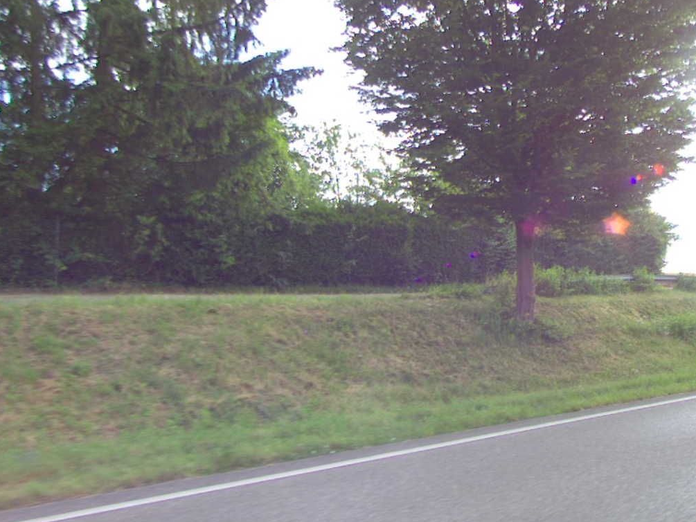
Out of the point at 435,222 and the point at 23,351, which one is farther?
the point at 435,222

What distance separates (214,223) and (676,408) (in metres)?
12.2

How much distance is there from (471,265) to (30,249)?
15265 mm

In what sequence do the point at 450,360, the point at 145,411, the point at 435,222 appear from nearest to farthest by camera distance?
the point at 145,411
the point at 450,360
the point at 435,222

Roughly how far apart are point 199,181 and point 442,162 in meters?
6.18

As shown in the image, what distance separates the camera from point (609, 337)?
59.7ft

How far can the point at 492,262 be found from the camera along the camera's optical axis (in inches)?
1024

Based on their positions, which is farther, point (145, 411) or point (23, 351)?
point (23, 351)

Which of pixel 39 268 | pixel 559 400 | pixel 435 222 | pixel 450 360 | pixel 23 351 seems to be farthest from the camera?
pixel 435 222

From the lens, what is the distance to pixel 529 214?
15.1 m

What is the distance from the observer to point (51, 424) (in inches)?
313

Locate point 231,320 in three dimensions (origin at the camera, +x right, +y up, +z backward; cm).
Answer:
(-201, -100, -1191)

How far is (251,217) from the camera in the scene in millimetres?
18943

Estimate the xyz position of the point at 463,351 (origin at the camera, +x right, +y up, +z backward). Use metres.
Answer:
(2.42, -1.81, -14.21)

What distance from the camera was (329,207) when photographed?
2120 centimetres

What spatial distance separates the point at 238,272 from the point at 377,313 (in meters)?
5.74

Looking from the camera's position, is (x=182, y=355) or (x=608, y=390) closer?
(x=182, y=355)

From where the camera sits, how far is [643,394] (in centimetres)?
1091

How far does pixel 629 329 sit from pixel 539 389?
8.32 metres

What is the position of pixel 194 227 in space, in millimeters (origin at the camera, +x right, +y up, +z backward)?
(-3866, 803, -17469)

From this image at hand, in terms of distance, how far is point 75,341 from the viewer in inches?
388

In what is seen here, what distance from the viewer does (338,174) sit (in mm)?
45196

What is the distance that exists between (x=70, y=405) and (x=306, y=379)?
374 cm
